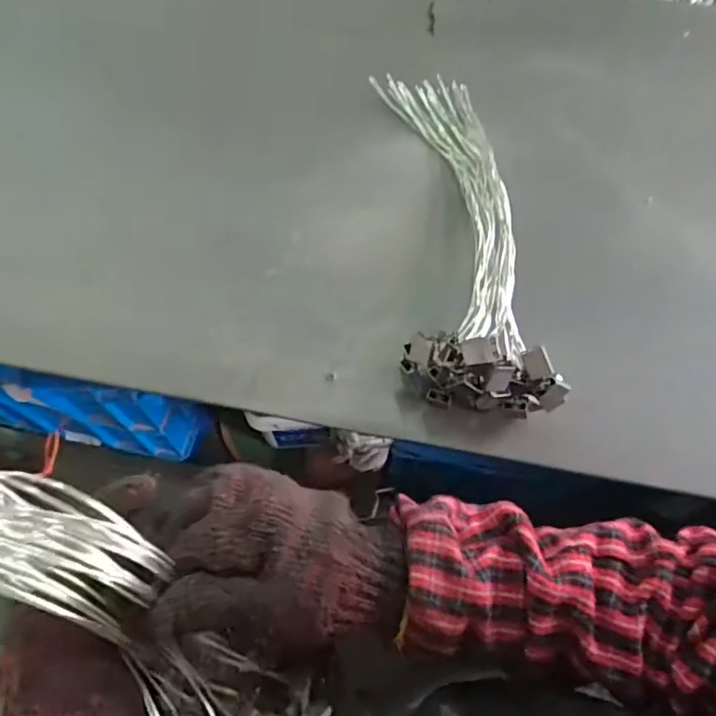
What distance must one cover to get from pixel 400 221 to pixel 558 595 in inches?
25.66

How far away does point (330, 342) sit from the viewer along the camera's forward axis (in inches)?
29.98

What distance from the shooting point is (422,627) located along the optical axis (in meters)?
0.280

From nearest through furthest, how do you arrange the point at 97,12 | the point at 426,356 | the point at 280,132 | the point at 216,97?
the point at 426,356
the point at 280,132
the point at 216,97
the point at 97,12

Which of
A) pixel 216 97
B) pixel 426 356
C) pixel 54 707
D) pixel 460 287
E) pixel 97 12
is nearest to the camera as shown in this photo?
pixel 54 707

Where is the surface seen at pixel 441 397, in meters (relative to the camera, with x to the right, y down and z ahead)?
(0.099, 0.046, 0.669)

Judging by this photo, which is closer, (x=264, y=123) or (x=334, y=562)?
(x=334, y=562)

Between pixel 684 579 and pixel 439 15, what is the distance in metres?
1.130

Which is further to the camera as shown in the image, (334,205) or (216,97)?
(216,97)

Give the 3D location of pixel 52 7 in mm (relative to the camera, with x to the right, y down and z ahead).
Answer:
(-655, -752, 1220)

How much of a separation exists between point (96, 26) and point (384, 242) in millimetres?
866

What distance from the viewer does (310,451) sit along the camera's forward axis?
56.41 inches

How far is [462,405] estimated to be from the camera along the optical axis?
2.217 feet

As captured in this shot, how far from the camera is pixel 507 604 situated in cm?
29.5

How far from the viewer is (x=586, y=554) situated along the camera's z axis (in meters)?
0.303

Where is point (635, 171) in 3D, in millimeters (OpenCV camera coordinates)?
(462, -310, 948)

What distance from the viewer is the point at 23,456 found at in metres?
1.445

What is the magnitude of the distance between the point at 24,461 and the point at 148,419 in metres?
0.747

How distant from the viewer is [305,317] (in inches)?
30.65

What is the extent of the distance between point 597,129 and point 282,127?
54.4cm

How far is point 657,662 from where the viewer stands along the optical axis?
0.289m

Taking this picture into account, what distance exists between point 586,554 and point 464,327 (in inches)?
15.86

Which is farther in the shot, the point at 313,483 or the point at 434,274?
the point at 313,483
